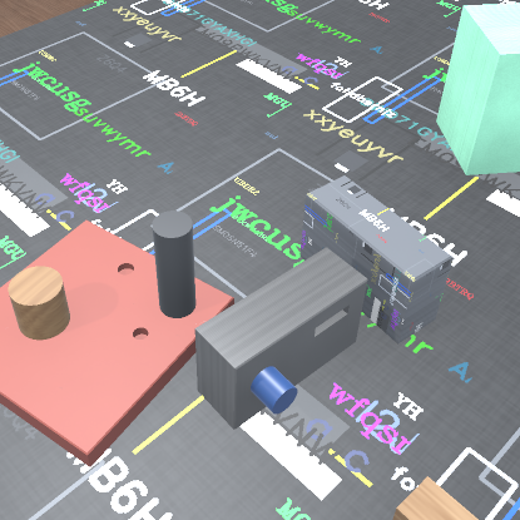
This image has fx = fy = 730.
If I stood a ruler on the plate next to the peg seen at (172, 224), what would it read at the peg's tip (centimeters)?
4.3
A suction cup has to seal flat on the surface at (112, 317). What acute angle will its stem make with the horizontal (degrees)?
90
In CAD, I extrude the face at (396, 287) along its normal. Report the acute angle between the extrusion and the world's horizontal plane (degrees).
0
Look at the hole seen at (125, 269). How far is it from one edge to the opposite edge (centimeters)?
0.7
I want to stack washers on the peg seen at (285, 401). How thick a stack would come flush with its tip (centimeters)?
1.1
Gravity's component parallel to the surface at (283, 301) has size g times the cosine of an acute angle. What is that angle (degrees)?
90
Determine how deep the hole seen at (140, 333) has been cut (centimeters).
0.4
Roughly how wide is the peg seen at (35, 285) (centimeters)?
2.0
